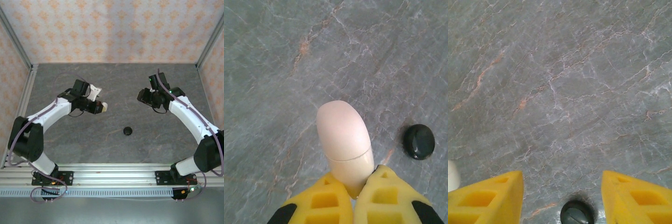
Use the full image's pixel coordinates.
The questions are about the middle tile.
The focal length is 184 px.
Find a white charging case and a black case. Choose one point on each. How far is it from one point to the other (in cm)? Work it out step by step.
White charging case: pixel (344, 140), depth ≈ 7.1 cm
Black case: pixel (419, 141), depth ≈ 24.4 cm
Difference in the image plane ≈ 9.7 cm
Depth difference = 24.4 - 7.1 = 17.3 cm
Total distance = sqrt(difference in the image plane^2 + depth difference^2) = sqrt(9.7^2 + 17.3^2) = 19.8 cm
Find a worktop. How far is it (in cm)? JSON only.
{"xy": [415, 56], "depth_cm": 28.7}
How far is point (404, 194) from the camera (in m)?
0.064
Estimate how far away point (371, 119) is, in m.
0.237
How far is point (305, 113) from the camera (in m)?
0.200
